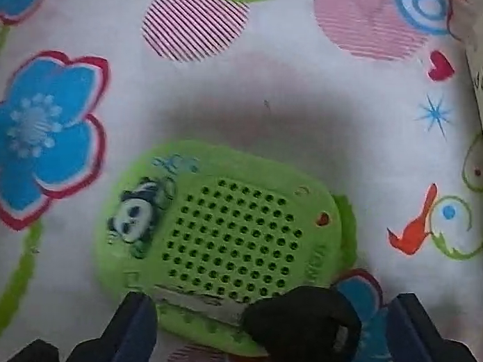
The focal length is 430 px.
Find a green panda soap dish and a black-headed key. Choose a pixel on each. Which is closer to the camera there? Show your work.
Green panda soap dish: at (219, 234), depth ≈ 15.7 cm
Black-headed key: at (309, 338), depth ≈ 13.6 cm
Compare the depths: 13.6 < 15.7
Answer: black-headed key
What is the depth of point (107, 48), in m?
0.200
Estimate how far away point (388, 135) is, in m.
0.175
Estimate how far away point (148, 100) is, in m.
0.188
